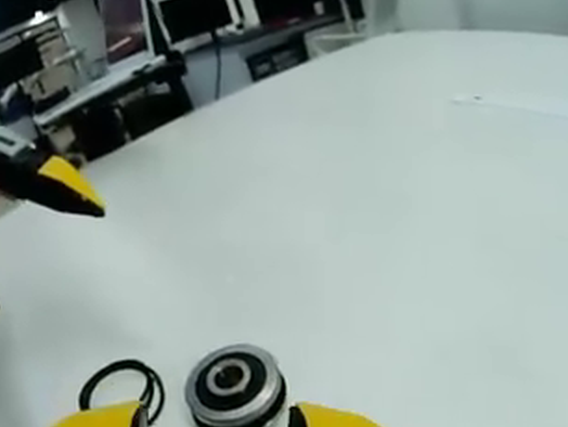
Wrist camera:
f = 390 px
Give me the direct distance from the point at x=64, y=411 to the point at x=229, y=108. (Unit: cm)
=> Roughly 55.8 centimetres.
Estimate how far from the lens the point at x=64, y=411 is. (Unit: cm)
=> Somewhere near 16.8 centimetres.
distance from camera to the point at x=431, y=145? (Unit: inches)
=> The point at x=431, y=145 sits about 13.7 inches away.
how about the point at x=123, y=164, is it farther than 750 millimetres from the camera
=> no
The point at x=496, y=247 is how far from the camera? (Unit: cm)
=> I'd say 21.2 centimetres.
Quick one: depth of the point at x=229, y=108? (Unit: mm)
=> Roughly 645 millimetres from the viewpoint.
